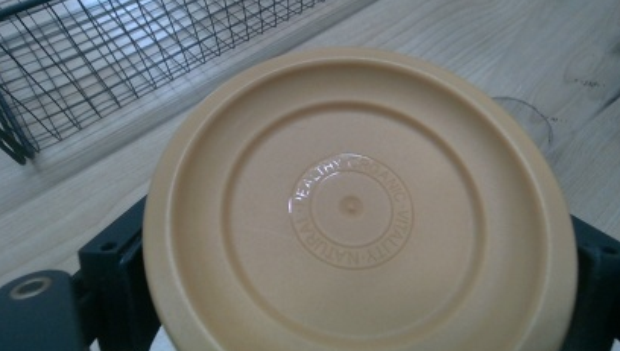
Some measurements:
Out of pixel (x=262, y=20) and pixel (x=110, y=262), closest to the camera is pixel (x=110, y=262).
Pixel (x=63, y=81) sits 237 millimetres from the camera.
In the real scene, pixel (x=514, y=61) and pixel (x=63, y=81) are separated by 339 millimetres, point to point.
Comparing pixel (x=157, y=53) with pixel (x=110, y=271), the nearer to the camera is pixel (x=110, y=271).
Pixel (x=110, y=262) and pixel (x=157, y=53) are 234 millimetres apart.
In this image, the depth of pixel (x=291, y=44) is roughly 260 millimetres.
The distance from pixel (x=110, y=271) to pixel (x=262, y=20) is 254 millimetres.
